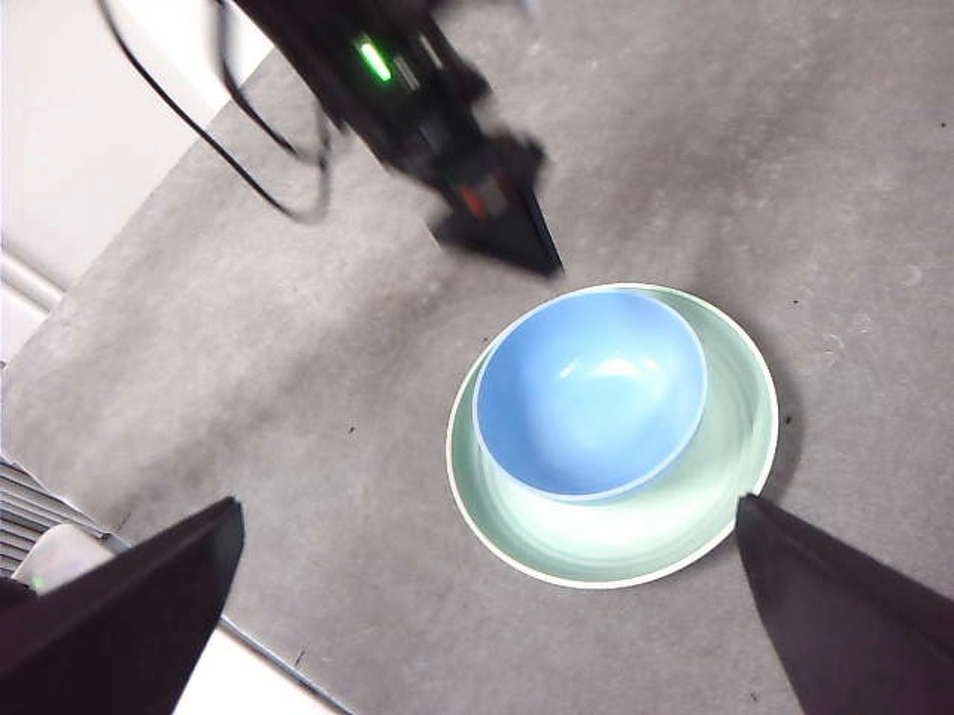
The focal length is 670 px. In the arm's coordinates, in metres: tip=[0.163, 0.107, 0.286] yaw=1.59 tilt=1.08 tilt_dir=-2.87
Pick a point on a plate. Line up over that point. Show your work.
Plate: pixel (701, 514)
Spot straight below the gripper: below the image
Offset right in the image ≈ 0.011 m
Offset up in the image ≈ 0.103 m
Image right, in the arm's axes = (cos(yaw), sin(yaw)) = (cos(1.59), sin(1.59)) = (-0.019, 1.000)
Image up, in the arm's axes = (-sin(yaw), cos(yaw)) = (-1.000, -0.019)
Move = offset right × image right + offset up × image up = 0.011 × (-0.019, 1.000) + 0.103 × (-1.000, -0.019) = (-0.103, 0.009) m
Target = tip + move = (0.163, 0.107) + (-0.103, 0.009) = (0.060, 0.116) m
Length of the move = √((-0.103)² + 0.009²) = 0.103 m
Lined up before moving (within 0.02 m)? 0.103 ≥ 0.02, so no
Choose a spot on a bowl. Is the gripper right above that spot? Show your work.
Bowl: pixel (591, 391)
Spot straight below the gripper: below the image
Offset right in the image ≈ -0.042 m
Offset up in the image ≈ 0.200 m
Image right, in the arm's axes = (cos(yaw), sin(yaw)) = (cos(1.59), sin(1.59)) = (-0.019, 1.000)
Image up, in the arm's axes = (-sin(yaw), cos(yaw)) = (-1.000, -0.019)
Move = offset right × image right + offset up × image up = -0.042 × (-0.019, 1.000) + 0.200 × (-1.000, -0.019) = (-0.199, -0.046) m
Target = tip + move = (0.163, 0.107) + (-0.199, -0.046) = (-0.036, 0.061) m
Length of the move = √((-0.199)² + (-0.046)²) = 0.204 m
Lined up (within 0.02 m)? 0.204 ≥ 0.02, so no
